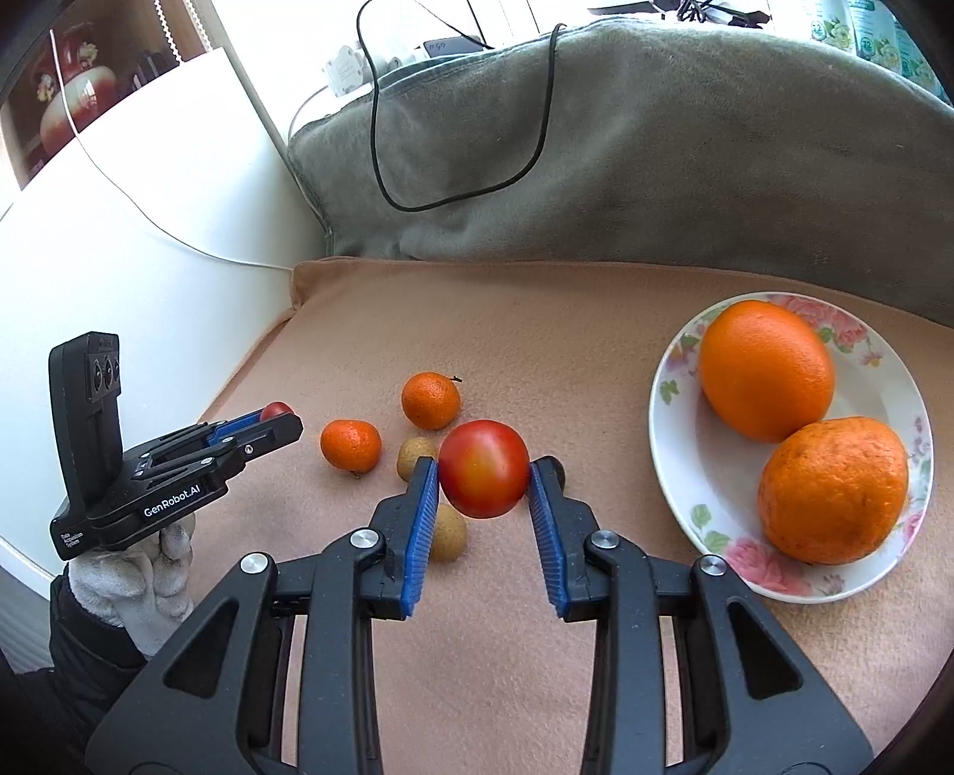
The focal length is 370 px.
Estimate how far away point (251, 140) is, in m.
0.316
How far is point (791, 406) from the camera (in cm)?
11.4
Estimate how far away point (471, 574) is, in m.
0.164
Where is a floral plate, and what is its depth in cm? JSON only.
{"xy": [674, 448], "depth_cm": 14.9}
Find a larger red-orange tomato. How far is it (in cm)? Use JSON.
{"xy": [483, 468], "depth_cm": 10.6}
